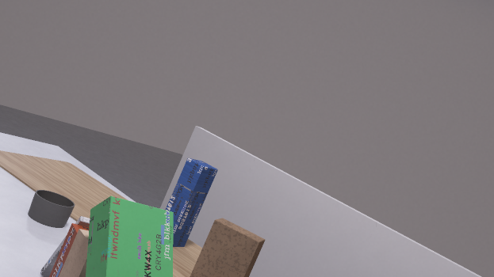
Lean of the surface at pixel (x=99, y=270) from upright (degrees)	0
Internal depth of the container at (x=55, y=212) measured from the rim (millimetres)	27
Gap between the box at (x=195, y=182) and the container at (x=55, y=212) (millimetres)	149
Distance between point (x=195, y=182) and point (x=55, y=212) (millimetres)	208
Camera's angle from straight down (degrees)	86
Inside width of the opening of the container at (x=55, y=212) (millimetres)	49
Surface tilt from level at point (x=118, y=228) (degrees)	48
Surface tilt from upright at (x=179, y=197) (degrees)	0
